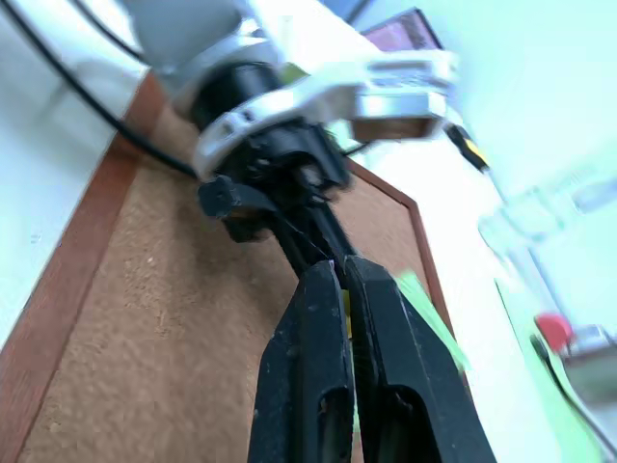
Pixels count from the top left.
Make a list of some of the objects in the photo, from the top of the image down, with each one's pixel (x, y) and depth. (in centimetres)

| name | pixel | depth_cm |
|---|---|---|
| black yellow screwdriver | [456, 134] | 69.3 |
| green paper | [409, 285] | 31.9 |
| red round cap | [556, 330] | 47.0 |
| brown cork board | [154, 357] | 15.4 |
| green paper | [577, 443] | 39.1 |

